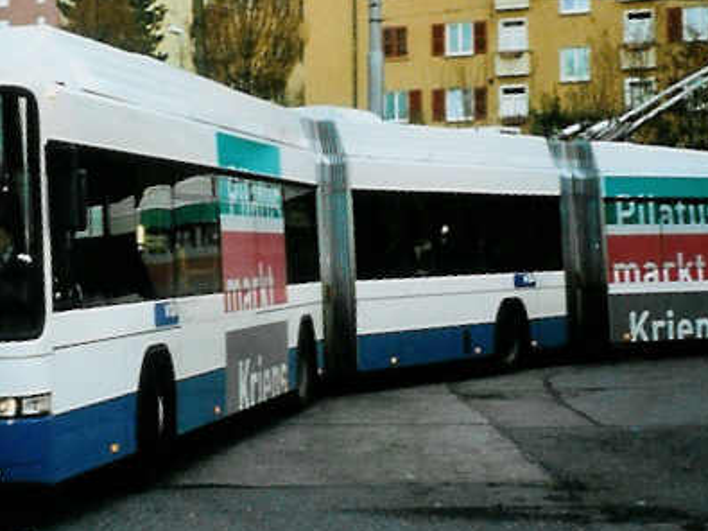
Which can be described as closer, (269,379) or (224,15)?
(269,379)

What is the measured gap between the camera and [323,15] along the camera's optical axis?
64.0m

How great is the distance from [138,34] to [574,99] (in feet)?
55.4

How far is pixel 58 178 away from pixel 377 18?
18856mm

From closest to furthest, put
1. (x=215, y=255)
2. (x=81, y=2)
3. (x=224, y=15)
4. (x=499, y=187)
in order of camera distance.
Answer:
1. (x=215, y=255)
2. (x=499, y=187)
3. (x=224, y=15)
4. (x=81, y=2)

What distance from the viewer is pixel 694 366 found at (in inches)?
952

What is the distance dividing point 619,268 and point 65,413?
51.5 ft

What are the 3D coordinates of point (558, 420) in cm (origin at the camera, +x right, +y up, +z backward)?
(190, -144, -1724)

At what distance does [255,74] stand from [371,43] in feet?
53.4

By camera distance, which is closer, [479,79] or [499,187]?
[499,187]

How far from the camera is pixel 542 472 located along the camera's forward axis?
44.5 ft

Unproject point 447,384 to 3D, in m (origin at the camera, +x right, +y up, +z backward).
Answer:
(1.10, -1.42, -21.93)

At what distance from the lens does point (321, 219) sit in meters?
19.7

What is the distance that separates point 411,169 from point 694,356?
6740 millimetres

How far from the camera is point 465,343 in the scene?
22.6 m

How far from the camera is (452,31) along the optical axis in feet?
206

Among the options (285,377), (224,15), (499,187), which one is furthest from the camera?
(224,15)

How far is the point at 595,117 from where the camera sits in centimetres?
4632

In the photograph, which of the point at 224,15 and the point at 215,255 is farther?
the point at 224,15

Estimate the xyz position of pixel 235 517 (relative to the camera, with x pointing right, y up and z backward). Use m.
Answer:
(-0.74, -1.56, -11.35)

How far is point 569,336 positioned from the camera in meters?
25.0

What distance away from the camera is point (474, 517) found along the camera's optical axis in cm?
1130

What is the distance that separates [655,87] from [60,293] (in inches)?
1408
